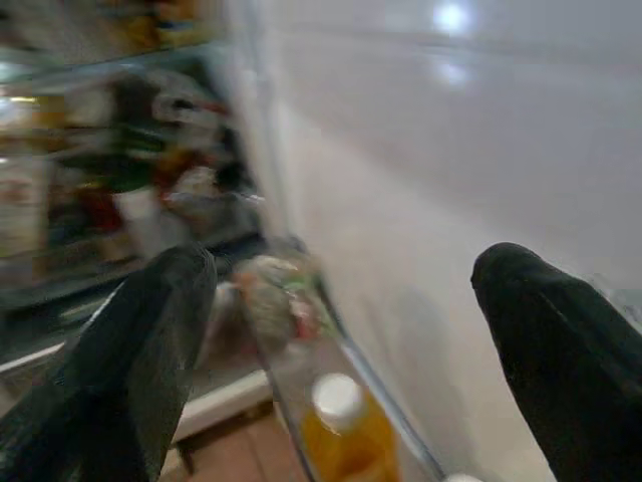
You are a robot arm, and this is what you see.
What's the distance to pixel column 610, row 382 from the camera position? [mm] 58 mm.
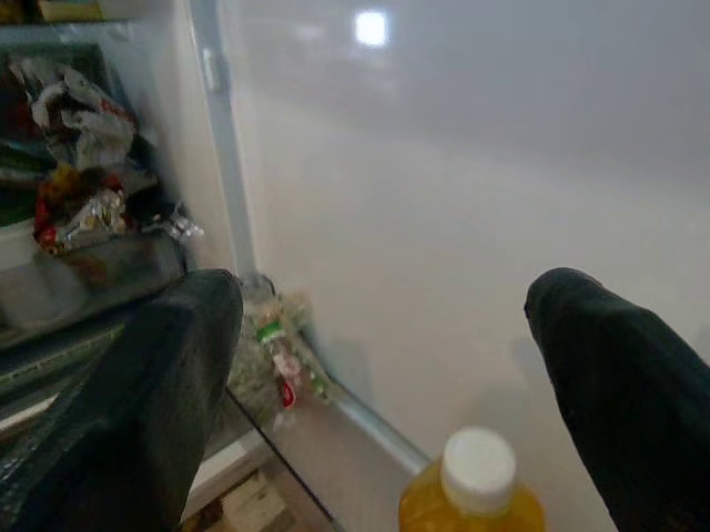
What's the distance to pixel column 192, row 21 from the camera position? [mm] 404 mm.
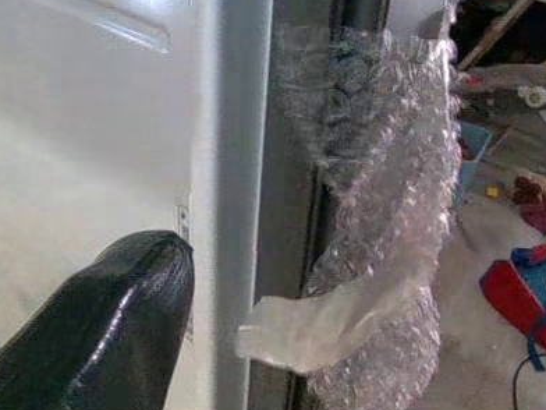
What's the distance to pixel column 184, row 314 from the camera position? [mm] 99 mm.
